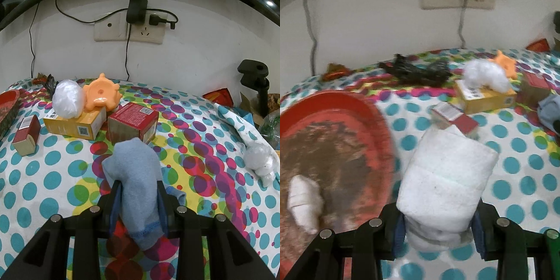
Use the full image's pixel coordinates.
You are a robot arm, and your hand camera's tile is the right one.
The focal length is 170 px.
Which is farther from the spot the photo was taken from, the dotted tablecloth at (x=524, y=188) or the white foam block at (x=448, y=172)?
[A] the dotted tablecloth
[B] the white foam block
-> A
Could you tell me whether the white foam block at (x=448, y=172) would fit into a gap 0.02 m wide?
[A] No
[B] Yes
-> A
Where along the depth axis is the red tray at (x=309, y=168), counting from the camera?
[A] 0.203 m
[B] 0.122 m
[C] 0.339 m
-> A
